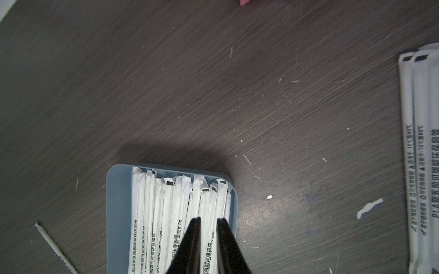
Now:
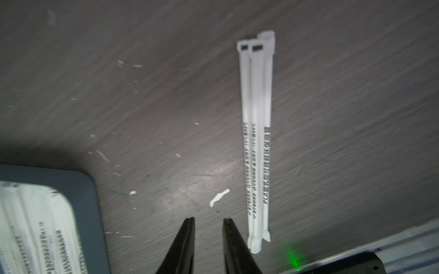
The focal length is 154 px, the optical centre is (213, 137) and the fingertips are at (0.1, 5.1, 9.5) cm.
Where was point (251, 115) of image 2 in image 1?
[415, 118]
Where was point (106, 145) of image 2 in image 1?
[252, 149]
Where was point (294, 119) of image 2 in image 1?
out of view
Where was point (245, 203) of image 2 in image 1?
[405, 217]
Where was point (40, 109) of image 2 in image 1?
[202, 119]
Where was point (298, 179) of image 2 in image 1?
out of view
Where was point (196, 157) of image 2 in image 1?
[344, 162]
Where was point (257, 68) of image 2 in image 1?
[421, 75]
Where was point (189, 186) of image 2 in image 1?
[333, 193]
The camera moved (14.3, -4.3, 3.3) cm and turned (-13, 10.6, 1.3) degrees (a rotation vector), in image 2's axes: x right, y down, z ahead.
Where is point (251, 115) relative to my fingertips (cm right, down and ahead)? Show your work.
Match in image 1: (415, 118)
Lens distortion: small
With the camera's turn undone = (415, 118) rotated by (13, -10.6, -1.3) degrees = (359, 84)
Parallax in x = 359 - 251 = 108 px
Pixels from centre = 359 - 213 = 146 px
Depth = (focal length * move right - pixels from centre * move ahead) / parallax = (154 * 14.3 - 146 * 3.3) / 108 = (2202.2 - 481.8) / 108 = 1720.4 / 108 = 15.9 cm
Right of the camera = (x - centre x) * depth / focal length = (251 - 213) * 15.9 / 154 = 3.9 cm
Down from the camera = (y - centre y) * depth / focal length = (115 - 137) * 15.9 / 154 = -2.3 cm
From the fingertips = (right, down, depth) - fingertips = (3.9, -2.3, 15.9) - (0.1, 5.1, 9.5) = (3.8, -7.4, 6.4) cm
Between the fingers? no
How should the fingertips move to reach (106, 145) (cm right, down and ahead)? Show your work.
Match in image 1: (252, 149)
Lens distortion: small
With the camera's turn undone = (252, 149) rotated by (13, -10.6, -1.3) degrees = (223, 113)
Parallax in x = 223 - 106 = 117 px
Pixels from centre = 223 - 213 = 10 px
Depth = (focal length * move right - pixels from centre * move ahead) / parallax = (154 * 14.3 - 10 * 3.3) / 117 = (2202.2 - 33) / 117 = 2169.2 / 117 = 18.5 cm
Right of the camera = (x - centre x) * depth / focal length = (106 - 213) * 18.5 / 154 = -12.9 cm
Down from the camera = (y - centre y) * depth / focal length = (145 - 137) * 18.5 / 154 = 1.0 cm
From the fingertips = (right, down, depth) - fingertips = (-12.9, 1.0, 18.5) - (0.1, 5.1, 9.5) = (-13.0, -4.1, 9.0) cm
Between the fingers? no
